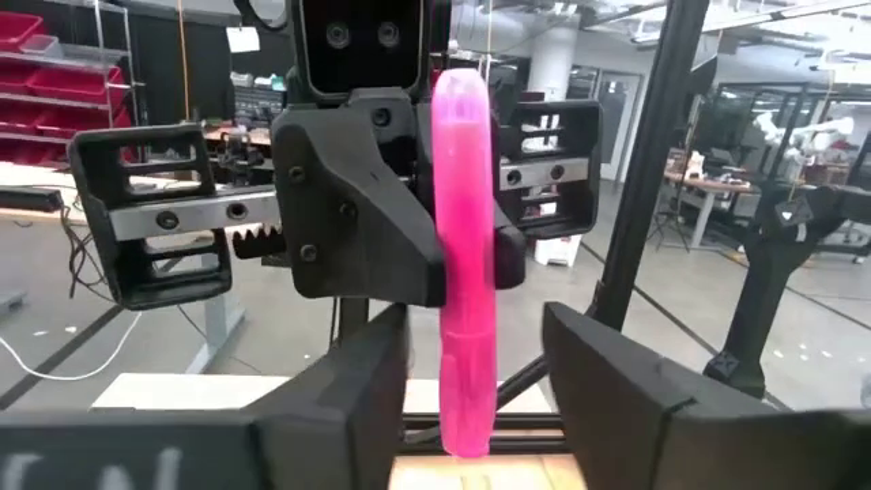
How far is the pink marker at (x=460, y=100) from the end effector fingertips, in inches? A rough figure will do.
It's 2 in.

